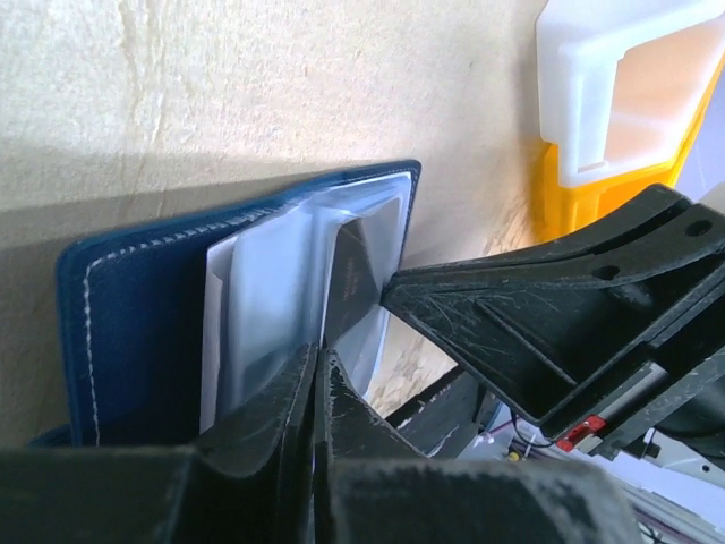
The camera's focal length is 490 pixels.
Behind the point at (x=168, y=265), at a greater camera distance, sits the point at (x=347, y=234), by 1.7in.
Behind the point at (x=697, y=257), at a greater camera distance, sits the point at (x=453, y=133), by 2.5in.
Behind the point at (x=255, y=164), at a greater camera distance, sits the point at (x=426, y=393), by 8.8in.
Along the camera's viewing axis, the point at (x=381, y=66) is 6.5in out.
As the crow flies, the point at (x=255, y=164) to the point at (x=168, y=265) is 1.5in.
